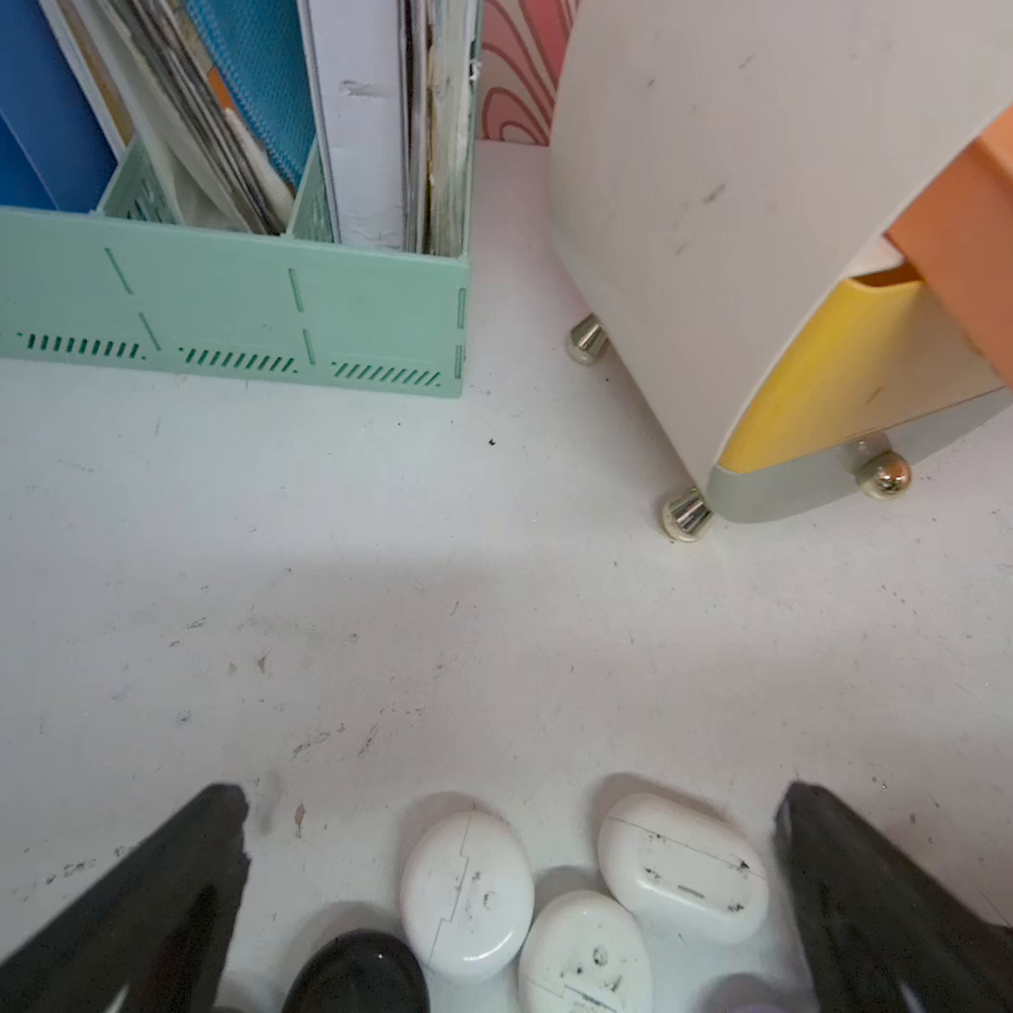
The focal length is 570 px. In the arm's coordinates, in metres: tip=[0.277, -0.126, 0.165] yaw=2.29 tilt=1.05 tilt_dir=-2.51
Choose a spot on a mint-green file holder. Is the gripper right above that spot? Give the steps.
Mint-green file holder: pixel (111, 286)
Going straight down, the gripper lands at: (457, 858)
Offset right in the image ≈ -0.176 m
Offset up in the image ≈ 0.215 m
Image right, in the arm's axes = (cos(yaw), sin(yaw)) = (cos(2.29), sin(2.29)) = (-0.659, 0.752)
Image up, in the arm's axes = (-sin(yaw), cos(yaw)) = (-0.752, -0.659)
Move = offset right * image right + offset up * image up = -0.176 * (-0.659, 0.752) + 0.215 * (-0.752, -0.659) = (-0.046, -0.274) m
Target = tip + move = (0.277, -0.126) + (-0.046, -0.274) = (0.231, -0.400) m
Length of the move = sqrt((-0.046)^2 + (-0.274)^2) = 0.278 m
Lined up (within 0.02 m)? 0.278 >= 0.02, so no
